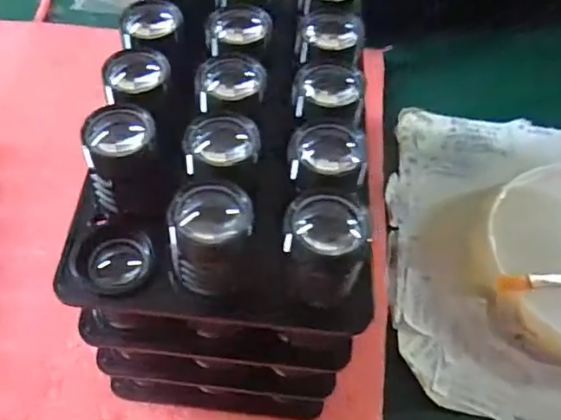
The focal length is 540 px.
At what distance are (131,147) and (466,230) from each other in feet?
0.75

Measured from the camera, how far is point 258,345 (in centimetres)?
19.1

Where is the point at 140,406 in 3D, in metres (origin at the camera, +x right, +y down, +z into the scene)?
(-0.066, 0.093, 0.243)

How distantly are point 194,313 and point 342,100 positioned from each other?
3.18 inches

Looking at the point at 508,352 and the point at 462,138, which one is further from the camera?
the point at 462,138

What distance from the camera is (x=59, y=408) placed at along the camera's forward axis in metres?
0.24

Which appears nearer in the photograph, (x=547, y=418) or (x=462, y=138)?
(x=547, y=418)

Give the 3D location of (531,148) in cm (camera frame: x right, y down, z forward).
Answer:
(15.6, -3.8, 36.7)

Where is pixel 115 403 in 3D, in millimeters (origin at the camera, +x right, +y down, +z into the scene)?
(-78, 92, 243)

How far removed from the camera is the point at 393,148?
35.9 cm

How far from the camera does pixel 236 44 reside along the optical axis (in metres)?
0.19

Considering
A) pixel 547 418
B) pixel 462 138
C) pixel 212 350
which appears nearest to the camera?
pixel 212 350

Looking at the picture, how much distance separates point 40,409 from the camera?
0.24 m

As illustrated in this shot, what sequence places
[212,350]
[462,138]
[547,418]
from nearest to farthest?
1. [212,350]
2. [547,418]
3. [462,138]

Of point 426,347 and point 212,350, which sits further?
point 426,347

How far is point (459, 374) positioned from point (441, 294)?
0.141ft

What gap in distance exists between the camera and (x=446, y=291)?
30.2 cm

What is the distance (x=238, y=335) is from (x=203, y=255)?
4.1 centimetres

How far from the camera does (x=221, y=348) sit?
0.19 metres

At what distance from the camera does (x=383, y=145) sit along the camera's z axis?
13.86 inches

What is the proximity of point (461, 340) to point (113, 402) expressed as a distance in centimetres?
17.7

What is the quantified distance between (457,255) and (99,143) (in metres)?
0.22

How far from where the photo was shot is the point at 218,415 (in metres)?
0.25
